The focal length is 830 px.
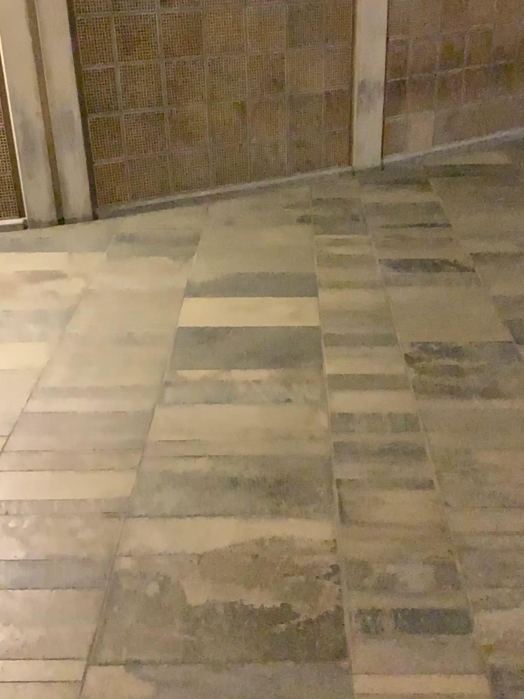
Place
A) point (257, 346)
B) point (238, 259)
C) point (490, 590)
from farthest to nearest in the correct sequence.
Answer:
point (238, 259)
point (257, 346)
point (490, 590)

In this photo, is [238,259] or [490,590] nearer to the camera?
[490,590]

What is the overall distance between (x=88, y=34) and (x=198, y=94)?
2.31 ft

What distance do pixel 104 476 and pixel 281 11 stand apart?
123 inches

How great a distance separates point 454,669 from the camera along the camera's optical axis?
76.3 inches

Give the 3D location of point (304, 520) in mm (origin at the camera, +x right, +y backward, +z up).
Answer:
(123, -2406, -480)

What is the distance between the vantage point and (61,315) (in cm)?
360

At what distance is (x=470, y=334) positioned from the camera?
333cm

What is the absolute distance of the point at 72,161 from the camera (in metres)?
4.44

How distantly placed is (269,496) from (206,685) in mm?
677

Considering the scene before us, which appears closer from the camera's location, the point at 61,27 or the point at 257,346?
the point at 257,346

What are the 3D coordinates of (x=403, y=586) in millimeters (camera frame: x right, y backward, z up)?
(360, -2161, -599)

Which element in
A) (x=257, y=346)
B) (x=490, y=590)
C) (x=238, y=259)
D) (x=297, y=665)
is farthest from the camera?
(x=238, y=259)

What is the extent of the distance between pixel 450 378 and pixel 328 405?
0.48 m

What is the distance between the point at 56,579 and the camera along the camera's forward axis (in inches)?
87.7

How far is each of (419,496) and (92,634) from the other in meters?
0.99

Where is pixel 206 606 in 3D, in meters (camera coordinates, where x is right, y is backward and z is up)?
(-0.14, -2.13, -0.63)

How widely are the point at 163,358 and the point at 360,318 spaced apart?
844 mm

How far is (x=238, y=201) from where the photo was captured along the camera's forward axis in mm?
4808

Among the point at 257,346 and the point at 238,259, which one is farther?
the point at 238,259

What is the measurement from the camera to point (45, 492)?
2545mm

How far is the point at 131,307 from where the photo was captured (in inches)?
144

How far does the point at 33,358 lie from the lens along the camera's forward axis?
3.27 m
